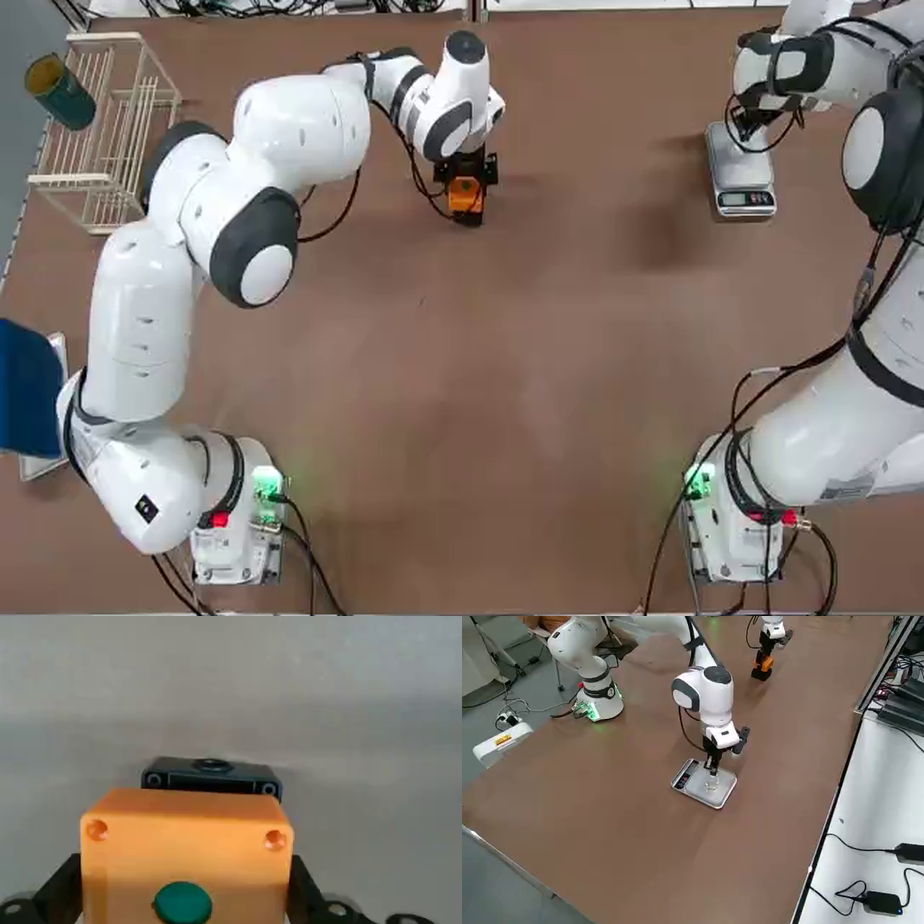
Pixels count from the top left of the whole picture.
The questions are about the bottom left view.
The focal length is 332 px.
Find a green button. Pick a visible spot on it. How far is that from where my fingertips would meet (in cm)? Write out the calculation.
Where the fingertips would meet: pixel (188, 859), depth ~ 15.6 cm
Green button: pixel (182, 902), depth ~ 11.7 cm
Ahead = object depth - fingertip depth = 11.7 - 15.6 = -3.9 cm
Right of the fingertips ~ 0.0 cm
Down from the fingertips ~ 0.2 cm
Straight-line distance = sqrt(ahead**2 + right**2 + down**2) = sqrt((-3.9)**2 + 0.0**2 + 0.2**2) = 3.9 cm
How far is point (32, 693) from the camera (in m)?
0.188
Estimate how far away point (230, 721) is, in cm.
18.7
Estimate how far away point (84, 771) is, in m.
0.195
